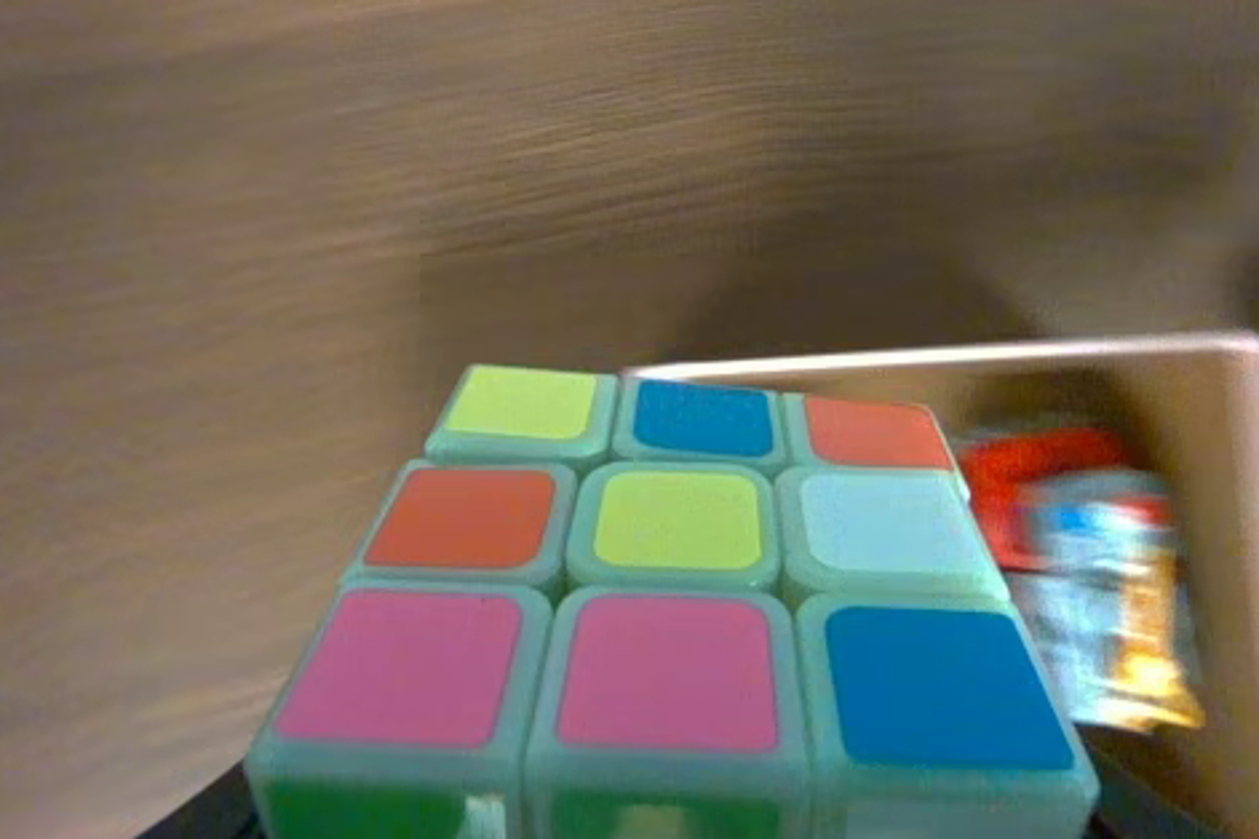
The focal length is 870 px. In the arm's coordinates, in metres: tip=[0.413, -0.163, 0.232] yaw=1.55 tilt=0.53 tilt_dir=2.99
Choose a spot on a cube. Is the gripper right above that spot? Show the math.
Cube: pixel (666, 744)
Going straight down, the gripper lands at: (670, 704)
Gap right in the picture ~ -0.003 m
Gap up in the picture ~ 0.008 m (measured parallel to the ground, though from here the point appears below the landing spot)
Picture right, in the arm's axes = (cos(yaw), sin(yaw)) = (cos(1.55), sin(1.55)) = (0.021, 1.000)
Picture up, in the arm's axes = (-sin(yaw), cos(yaw)) = (-1.000, 0.021)
Move = gap right * picture right + gap up * picture up = -0.003 * (0.021, 1.000) + 0.008 * (-1.000, 0.021) = (-0.008, -0.003) m
Goal = tip + move = (0.413, -0.163) + (-0.008, -0.003) = (0.405, -0.166) m
Distance to move = sqrt((-0.008)**2 + (-0.003)**2) = 0.009 m
Lined up (within 0.02 m)? 0.009 < 0.02, so yes
